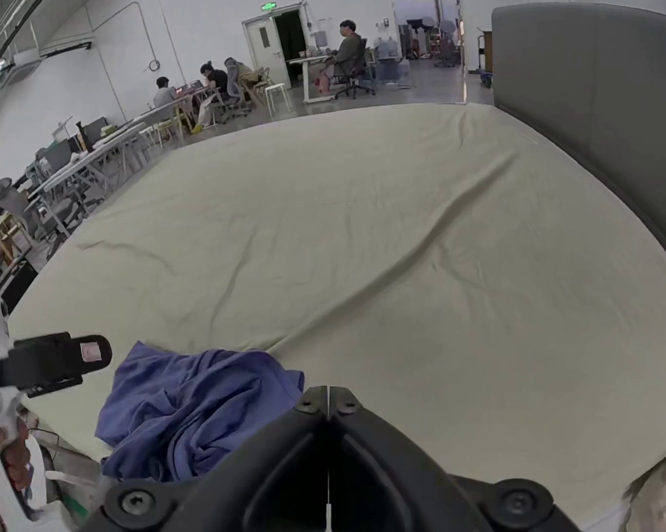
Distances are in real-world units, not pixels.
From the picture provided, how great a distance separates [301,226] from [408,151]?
41.7cm

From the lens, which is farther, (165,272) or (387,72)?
(387,72)

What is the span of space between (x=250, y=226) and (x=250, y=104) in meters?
5.17

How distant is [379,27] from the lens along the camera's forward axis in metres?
4.69

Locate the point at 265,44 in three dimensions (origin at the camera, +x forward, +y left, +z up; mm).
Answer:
(5101, 1573, 5311)

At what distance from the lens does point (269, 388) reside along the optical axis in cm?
27.7

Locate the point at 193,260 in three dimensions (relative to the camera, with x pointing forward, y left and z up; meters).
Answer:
(0.517, 0.284, 0.012)

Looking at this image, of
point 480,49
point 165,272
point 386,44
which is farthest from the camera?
point 386,44

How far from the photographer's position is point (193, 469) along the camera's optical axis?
207 millimetres

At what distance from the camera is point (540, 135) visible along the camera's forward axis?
744 millimetres

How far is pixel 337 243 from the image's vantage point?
1.553 feet

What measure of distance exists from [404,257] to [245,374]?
28.5 cm

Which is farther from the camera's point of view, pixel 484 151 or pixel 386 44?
pixel 386 44

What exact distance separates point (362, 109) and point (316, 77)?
332.2 centimetres

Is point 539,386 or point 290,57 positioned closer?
point 539,386

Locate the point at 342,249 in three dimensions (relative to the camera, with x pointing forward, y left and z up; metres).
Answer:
(0.460, -0.017, 0.027)

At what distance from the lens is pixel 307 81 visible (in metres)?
3.67

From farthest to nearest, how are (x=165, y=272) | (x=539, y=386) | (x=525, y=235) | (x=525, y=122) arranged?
(x=525, y=122) > (x=165, y=272) > (x=525, y=235) > (x=539, y=386)

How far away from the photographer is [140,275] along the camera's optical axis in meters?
0.52

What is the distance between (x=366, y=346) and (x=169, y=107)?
9.949 feet

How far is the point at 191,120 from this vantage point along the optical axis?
4301 millimetres

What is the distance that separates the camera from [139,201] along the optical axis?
86.3 cm

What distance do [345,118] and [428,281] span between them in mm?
987
